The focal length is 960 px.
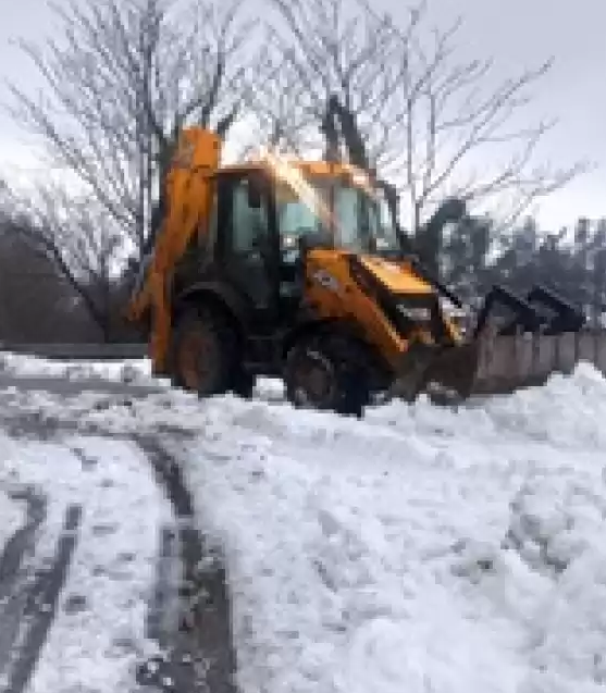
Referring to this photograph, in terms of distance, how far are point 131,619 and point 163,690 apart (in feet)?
1.95

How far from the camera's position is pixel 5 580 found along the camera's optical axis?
4201mm

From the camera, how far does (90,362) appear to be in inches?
655

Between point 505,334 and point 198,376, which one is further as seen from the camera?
point 198,376

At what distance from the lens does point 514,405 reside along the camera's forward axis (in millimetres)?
7834

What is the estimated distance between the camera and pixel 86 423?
8136 mm

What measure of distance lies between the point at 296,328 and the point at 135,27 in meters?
14.3

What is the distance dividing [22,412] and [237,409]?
206 centimetres

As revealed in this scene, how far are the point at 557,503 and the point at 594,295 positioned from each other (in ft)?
102

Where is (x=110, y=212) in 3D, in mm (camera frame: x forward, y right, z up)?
(21484, -4351, 3024)

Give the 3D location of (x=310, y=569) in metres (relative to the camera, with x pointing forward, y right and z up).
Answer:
(4.26, 0.03, -0.97)

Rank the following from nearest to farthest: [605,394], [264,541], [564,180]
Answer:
[264,541] → [605,394] → [564,180]

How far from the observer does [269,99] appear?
21717 millimetres

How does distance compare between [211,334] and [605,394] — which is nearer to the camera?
[605,394]

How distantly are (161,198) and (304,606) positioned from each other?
1699cm

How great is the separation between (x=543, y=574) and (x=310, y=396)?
5.26 meters

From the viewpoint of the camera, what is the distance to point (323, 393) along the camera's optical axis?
889 cm

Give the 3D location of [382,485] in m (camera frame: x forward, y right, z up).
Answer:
(5.61, 0.45, -0.80)

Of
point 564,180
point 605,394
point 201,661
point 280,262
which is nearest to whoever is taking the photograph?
point 201,661

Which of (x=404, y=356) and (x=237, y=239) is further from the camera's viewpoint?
(x=237, y=239)

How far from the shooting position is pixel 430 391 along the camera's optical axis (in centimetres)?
815

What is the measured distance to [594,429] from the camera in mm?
7475

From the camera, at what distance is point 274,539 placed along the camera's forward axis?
473 centimetres
